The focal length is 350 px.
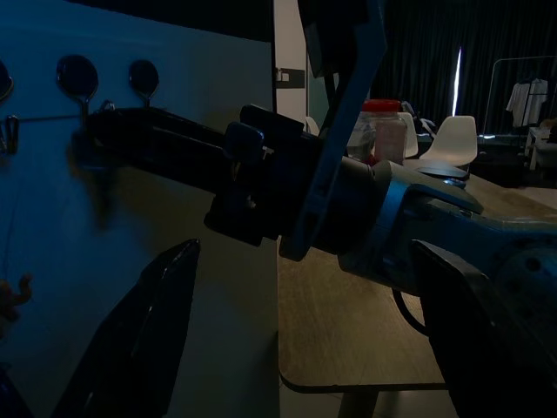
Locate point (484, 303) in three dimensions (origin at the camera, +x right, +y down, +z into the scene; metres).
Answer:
(0.044, 0.020, 0.074)

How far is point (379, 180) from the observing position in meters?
0.158

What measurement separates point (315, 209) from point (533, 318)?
0.108 m

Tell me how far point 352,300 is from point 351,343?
8.5 cm

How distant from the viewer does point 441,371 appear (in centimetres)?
8.9

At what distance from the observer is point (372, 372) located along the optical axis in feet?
1.123

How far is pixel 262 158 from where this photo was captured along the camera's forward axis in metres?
0.143

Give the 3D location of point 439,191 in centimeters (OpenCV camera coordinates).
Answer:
(7.1, -0.9, 15.4)

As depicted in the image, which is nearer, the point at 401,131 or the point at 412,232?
the point at 412,232

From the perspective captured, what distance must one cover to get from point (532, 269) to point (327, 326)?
28.7cm

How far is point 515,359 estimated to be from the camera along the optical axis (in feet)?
0.209

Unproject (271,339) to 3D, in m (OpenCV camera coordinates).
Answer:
(-0.008, 0.145, 0.391)

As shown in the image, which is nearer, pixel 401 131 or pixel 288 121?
pixel 288 121

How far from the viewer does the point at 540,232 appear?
0.492ft

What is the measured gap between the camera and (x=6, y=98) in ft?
0.436

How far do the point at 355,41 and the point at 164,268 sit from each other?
9.9 centimetres

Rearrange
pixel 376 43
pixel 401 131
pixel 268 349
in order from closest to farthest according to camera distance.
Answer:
pixel 376 43
pixel 268 349
pixel 401 131

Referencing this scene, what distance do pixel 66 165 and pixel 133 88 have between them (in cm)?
5.6

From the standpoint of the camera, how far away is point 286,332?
396 millimetres

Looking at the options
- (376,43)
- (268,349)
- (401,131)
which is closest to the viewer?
(376,43)

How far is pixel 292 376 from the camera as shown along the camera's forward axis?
0.337 m

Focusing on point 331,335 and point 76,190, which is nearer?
point 76,190

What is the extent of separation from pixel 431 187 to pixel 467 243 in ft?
0.095
